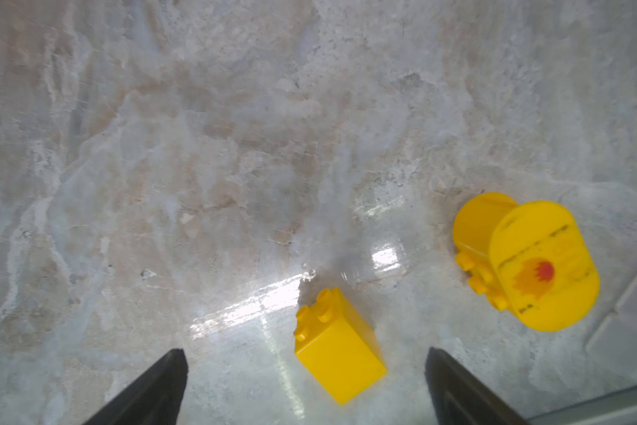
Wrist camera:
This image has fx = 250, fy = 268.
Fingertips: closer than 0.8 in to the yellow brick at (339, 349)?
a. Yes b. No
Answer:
b.
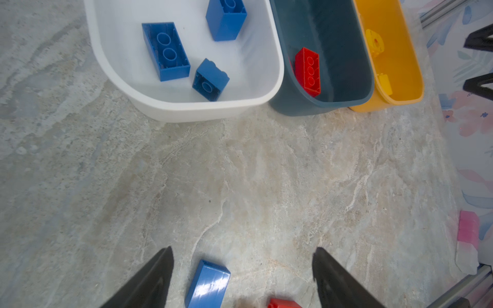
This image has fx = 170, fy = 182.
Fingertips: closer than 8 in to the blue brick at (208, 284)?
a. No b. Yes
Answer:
b.
